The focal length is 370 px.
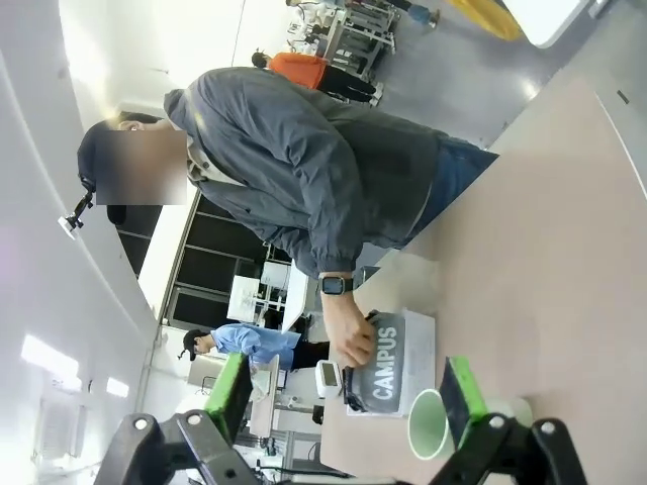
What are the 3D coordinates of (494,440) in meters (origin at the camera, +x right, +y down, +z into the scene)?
(0.047, 0.052, 0.083)

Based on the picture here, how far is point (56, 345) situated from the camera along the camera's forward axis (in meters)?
2.302

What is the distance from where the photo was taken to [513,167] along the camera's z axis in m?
0.564

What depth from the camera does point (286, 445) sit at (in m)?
2.256

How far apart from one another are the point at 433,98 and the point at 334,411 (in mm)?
2497

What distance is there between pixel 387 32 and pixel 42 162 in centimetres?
387.2

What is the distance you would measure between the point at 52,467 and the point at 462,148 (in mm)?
3520

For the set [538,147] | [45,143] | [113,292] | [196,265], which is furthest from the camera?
[196,265]

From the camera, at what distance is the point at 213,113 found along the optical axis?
2.459ft

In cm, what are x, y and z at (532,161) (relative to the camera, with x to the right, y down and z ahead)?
(33.7, -14.3, 51.5)

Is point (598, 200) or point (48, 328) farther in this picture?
point (48, 328)

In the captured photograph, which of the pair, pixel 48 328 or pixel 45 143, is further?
pixel 48 328

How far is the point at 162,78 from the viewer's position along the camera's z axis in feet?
13.883

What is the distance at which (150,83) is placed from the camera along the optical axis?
4251 mm

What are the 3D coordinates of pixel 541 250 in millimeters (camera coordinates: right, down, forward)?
(314, 1, 466)

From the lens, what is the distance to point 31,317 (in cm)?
193.2

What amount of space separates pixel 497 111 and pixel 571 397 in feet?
6.299

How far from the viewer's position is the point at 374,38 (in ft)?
12.549

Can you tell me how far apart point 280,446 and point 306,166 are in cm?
231.1

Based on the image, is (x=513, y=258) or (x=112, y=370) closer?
(x=513, y=258)

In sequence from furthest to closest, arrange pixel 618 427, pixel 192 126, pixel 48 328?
pixel 48 328 > pixel 192 126 > pixel 618 427

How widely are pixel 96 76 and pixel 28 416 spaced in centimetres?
404.3

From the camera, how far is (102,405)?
3.382 m
